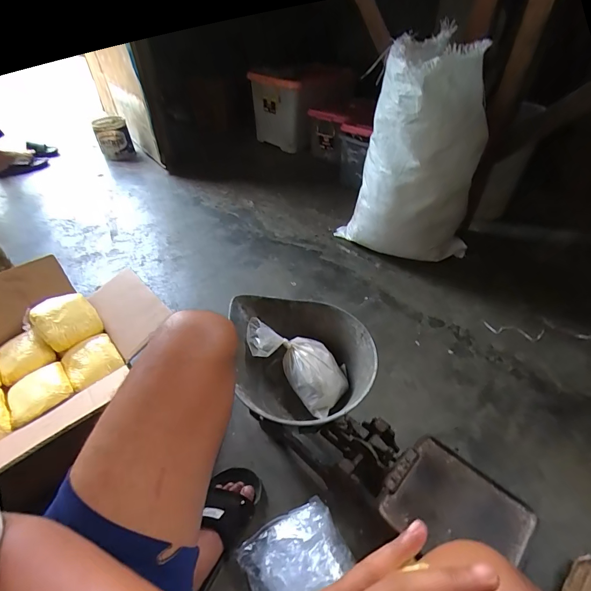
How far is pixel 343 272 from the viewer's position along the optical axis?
3.793 feet

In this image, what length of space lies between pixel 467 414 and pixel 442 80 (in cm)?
75.9

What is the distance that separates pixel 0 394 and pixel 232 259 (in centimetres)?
75.7

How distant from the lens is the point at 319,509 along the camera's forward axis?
0.586 m

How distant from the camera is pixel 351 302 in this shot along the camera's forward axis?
3.391 ft

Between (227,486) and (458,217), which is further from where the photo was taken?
(458,217)

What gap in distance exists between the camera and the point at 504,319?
0.983m

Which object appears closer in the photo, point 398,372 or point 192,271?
point 398,372

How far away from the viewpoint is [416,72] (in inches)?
31.26

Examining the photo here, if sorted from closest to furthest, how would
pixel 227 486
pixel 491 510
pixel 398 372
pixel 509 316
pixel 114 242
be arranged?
1. pixel 491 510
2. pixel 227 486
3. pixel 398 372
4. pixel 509 316
5. pixel 114 242

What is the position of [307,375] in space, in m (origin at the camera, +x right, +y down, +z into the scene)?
(0.020, 0.140, 0.605)

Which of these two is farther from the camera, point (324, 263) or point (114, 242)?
point (114, 242)

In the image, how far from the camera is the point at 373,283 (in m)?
1.095

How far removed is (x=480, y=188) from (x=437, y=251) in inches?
10.83

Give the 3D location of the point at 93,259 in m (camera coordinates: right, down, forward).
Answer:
(-0.804, -0.142, 1.366)

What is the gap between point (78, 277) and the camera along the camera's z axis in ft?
4.260

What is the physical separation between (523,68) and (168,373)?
1.177 metres

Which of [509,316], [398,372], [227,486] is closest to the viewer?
[227,486]

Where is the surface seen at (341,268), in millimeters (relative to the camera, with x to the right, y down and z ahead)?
(157, -91, 1178)

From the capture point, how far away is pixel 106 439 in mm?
363

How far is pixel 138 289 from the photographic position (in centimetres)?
78.0

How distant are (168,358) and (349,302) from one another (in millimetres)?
712

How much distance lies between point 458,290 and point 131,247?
1.269 meters
